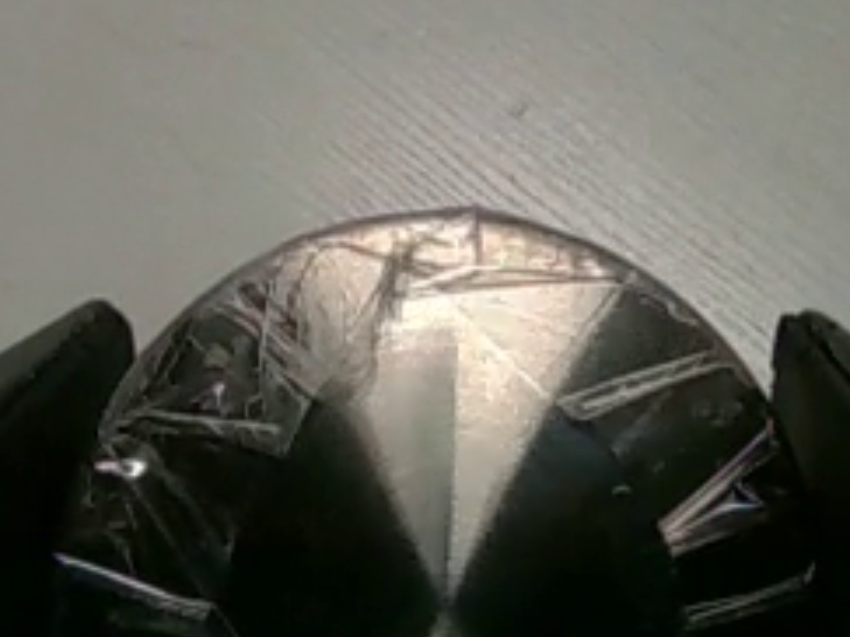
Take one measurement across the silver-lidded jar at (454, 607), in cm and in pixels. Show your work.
True span ≈ 6.3 cm
Edge pixels: (61, 607), (806, 607)
Span in the image = 806 - 61 = 745 px
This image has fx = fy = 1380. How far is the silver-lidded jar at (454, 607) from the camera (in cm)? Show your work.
Depth = focal length · true span / span in the image = 1380 · 6.3 / 745 = 11.7 cm
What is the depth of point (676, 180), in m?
0.38
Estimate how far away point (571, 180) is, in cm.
38.3
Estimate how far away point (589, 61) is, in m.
0.39
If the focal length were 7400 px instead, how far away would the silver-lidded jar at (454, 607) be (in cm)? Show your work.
Depth = focal length · true span / span in the image = 7400 · 6.3 / 745 = 62.6 cm
